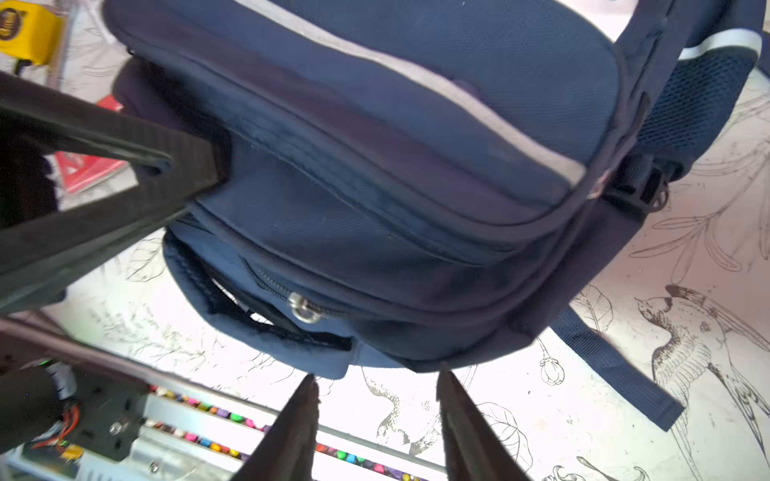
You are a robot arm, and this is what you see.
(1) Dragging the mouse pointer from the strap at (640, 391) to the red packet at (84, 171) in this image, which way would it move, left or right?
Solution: Left.
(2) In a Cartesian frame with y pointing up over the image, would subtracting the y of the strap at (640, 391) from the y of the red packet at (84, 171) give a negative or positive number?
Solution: Positive.
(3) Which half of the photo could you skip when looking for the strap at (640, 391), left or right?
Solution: Left.
